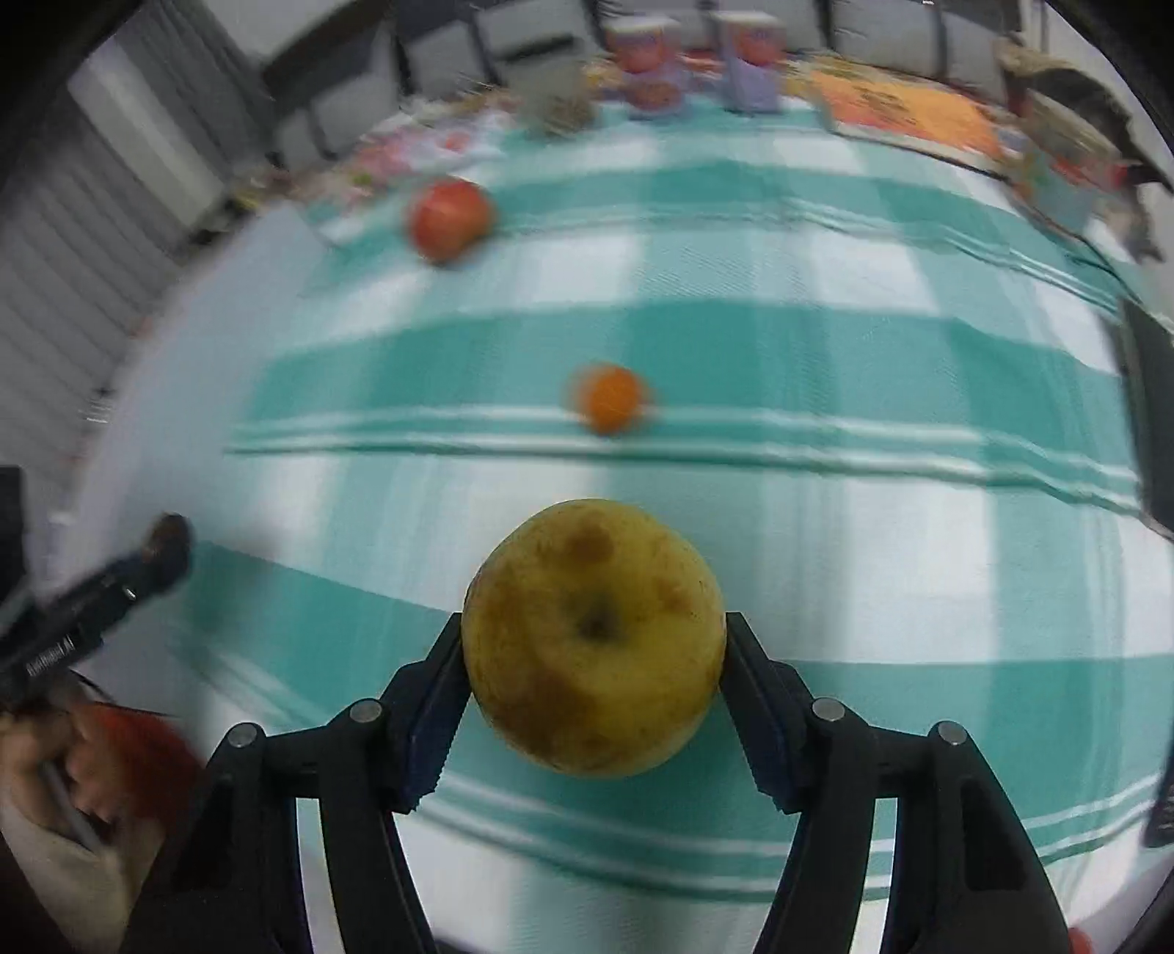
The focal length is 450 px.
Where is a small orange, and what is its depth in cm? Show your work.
Location: (608, 396)
Endpoints: (583, 423), (634, 372)
Apparent size = sqrt((634 - 583)^2 + (423 - 372)^2) = 72 px
Real size: about 3.1 cm
Distance = focal length * real size / apparent size = 450 * 3.1 / 72 = 19.4 cm
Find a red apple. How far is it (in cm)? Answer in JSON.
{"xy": [450, 217], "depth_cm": 25.3}
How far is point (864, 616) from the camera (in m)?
0.15
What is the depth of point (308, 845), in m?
0.16
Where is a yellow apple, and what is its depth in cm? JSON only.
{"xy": [594, 638], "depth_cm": 8.9}
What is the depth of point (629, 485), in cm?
19.2
